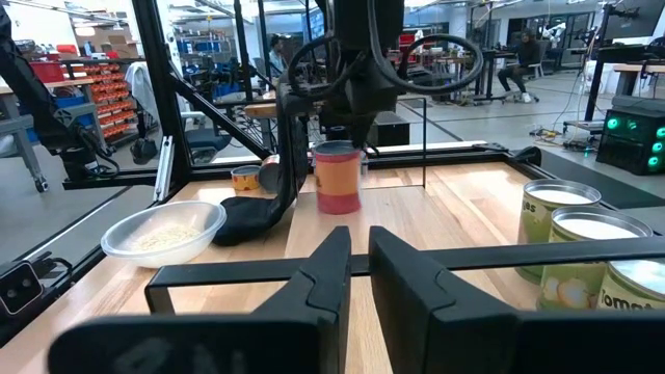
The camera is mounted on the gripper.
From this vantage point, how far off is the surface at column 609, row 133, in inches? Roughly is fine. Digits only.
127
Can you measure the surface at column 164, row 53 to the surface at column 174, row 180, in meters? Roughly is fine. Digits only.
0.27
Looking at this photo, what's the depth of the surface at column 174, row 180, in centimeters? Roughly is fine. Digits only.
76
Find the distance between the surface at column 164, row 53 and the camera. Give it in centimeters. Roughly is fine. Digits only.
69
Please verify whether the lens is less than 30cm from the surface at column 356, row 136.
No.
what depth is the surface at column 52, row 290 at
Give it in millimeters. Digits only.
399
